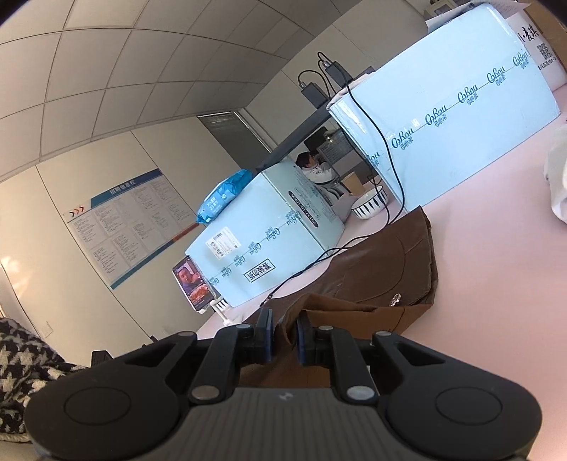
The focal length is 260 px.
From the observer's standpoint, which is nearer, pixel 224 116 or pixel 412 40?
pixel 412 40

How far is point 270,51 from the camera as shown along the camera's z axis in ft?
9.451

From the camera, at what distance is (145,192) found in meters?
2.288

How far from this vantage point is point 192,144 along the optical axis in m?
2.998

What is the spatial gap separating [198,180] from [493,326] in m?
3.023

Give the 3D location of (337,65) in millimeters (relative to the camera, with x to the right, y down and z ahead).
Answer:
(125, -437, 504)

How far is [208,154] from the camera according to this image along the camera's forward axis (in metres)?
3.138

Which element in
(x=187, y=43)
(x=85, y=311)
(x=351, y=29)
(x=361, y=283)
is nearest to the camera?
(x=361, y=283)

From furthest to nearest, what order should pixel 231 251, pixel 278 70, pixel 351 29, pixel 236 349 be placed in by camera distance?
pixel 278 70 → pixel 351 29 → pixel 231 251 → pixel 236 349

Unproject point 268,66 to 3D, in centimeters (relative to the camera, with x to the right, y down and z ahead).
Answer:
(-23.9, -274.3, 325.3)

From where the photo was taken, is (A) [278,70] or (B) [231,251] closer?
(B) [231,251]

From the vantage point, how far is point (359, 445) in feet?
0.128

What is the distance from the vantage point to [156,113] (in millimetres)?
2523

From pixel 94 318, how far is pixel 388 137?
6.654 feet

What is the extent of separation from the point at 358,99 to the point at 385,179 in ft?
0.577

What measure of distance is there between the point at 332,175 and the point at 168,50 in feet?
7.107

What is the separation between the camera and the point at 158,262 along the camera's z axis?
2.098 metres

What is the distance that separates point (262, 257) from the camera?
78.8 centimetres

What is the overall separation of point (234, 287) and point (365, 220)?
0.498 meters

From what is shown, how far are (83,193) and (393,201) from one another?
7.833ft

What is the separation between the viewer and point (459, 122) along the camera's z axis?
38.7cm

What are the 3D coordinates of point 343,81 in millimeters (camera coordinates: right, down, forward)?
(140, -396, 518)

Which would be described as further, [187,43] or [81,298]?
[187,43]
